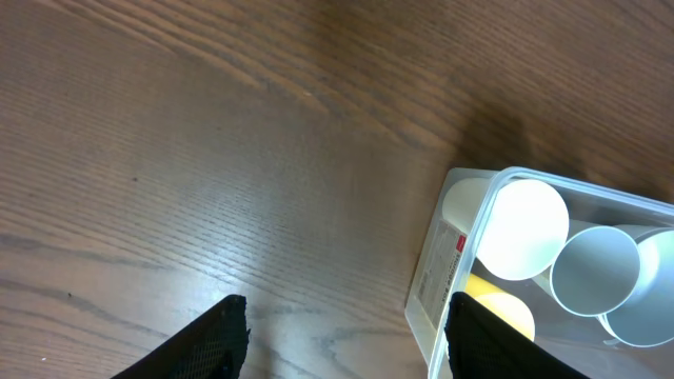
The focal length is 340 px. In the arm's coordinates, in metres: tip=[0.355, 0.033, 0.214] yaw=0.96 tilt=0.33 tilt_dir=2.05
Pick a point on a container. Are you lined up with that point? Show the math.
Container: at (572, 336)
Going straight down, the gripper lands at: (299, 187)
Error right in the picture ≈ 0.311 m
Error up in the picture ≈ -0.179 m
Picture right, in the arm's axes = (cos(yaw), sin(yaw)) = (cos(0.96), sin(0.96)) = (0.574, 0.819)
Picture up, in the arm's axes = (-sin(yaw), cos(yaw)) = (-0.819, 0.574)
Move = error right × picture right + error up × picture up = 0.311 × (0.574, 0.819) + (-0.179) × (-0.819, 0.574) = (0.325, 0.152) m
Goal = tip + move = (0.355, 0.033) + (0.325, 0.152) = (0.680, 0.185) m
Distance to move = √(0.325² + 0.152²) = 0.359 m
Lined up (within 0.02 m)? 0.359 ≥ 0.02, so no
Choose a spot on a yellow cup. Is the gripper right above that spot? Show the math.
Yellow cup: at (499, 301)
Going straight down, the gripper lands at: (299, 187)
Error right in the picture ≈ 0.152 m
Error up in the picture ≈ -0.080 m
Picture right, in the arm's axes = (cos(yaw), sin(yaw)) = (cos(0.96), sin(0.96)) = (0.574, 0.819)
Picture up, in the arm's axes = (-sin(yaw), cos(yaw)) = (-0.819, 0.574)
Move = error right × picture right + error up × picture up = 0.152 × (0.574, 0.819) + (-0.080) × (-0.819, 0.574) = (0.153, 0.079) m
Goal = tip + move = (0.355, 0.033) + (0.153, 0.079) = (0.508, 0.112) m
Distance to move = √(0.153² + 0.079²) = 0.172 m
Lined up (within 0.02 m)? 0.172 ≥ 0.02, so no
